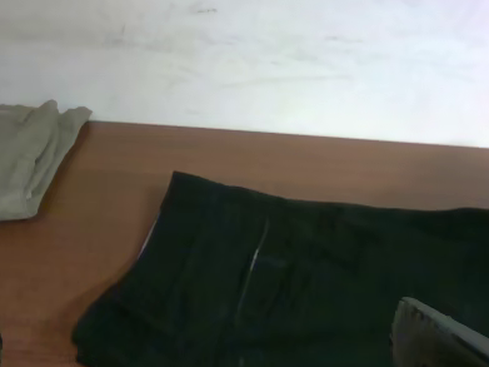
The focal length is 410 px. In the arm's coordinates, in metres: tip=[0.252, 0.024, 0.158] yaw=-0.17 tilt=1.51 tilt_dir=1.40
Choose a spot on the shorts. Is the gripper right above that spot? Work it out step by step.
Shorts: at (362, 291)
Spot straight below the gripper: below the image
Gap right in the image ≈ 0.150 m
Gap up in the image ≈ 0.187 m
Image right, in the arm's axes = (cos(yaw), sin(yaw)) = (cos(-0.17), sin(-0.17)) = (0.986, -0.169)
Image up, in the arm's axes = (-sin(yaw), cos(yaw)) = (0.169, 0.986)
Move = gap right · image right + gap up · image up = 0.150 · (0.986, -0.169) + 0.187 · (0.169, 0.986) = (0.180, 0.159) m
New position = tip + move = (0.252, 0.024) + (0.180, 0.159) = (0.432, 0.183) m
Distance to move = √(0.180² + 0.159²) = 0.240 m
Lined up (within 0.02 m)? 0.240 ≥ 0.02, so no
